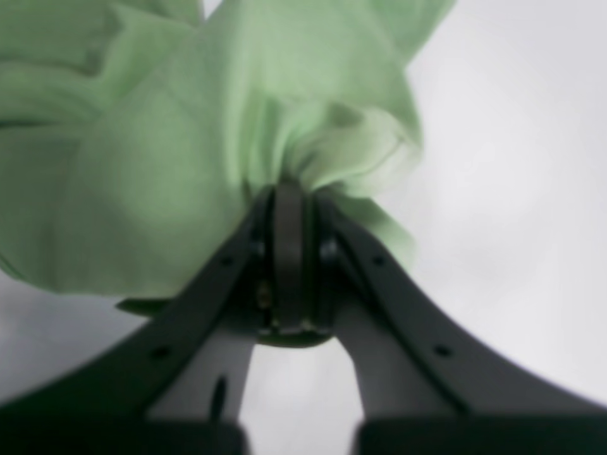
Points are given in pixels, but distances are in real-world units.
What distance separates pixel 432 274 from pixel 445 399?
5.73 inches

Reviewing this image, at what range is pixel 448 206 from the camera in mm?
191

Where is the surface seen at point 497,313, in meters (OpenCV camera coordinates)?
(0.102, 0.045, 0.182)

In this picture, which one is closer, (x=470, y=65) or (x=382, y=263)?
(x=382, y=263)

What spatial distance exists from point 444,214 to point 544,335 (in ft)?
0.26

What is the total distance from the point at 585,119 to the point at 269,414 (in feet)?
0.78

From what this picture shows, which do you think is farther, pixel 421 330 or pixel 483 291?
pixel 483 291

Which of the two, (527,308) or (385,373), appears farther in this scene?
(527,308)

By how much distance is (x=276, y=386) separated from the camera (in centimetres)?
18.0

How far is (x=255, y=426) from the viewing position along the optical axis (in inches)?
6.97

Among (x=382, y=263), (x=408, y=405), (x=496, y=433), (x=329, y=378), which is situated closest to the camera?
(x=496, y=433)

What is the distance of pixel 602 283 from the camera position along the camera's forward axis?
0.18m

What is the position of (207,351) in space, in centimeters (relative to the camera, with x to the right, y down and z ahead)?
(-1.7, 2.2, 6.2)

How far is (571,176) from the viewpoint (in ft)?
0.62

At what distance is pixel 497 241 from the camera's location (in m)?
0.19

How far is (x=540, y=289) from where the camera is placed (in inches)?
7.17

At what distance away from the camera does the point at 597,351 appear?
17.6 centimetres

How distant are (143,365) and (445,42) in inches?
8.99

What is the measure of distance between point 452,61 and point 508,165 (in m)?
0.07

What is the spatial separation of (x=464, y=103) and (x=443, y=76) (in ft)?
0.07

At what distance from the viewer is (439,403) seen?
50 mm

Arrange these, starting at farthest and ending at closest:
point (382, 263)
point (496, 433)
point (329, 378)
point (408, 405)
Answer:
point (329, 378), point (382, 263), point (408, 405), point (496, 433)

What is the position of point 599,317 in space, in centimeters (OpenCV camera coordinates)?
(15.4, 4.7, 17.9)
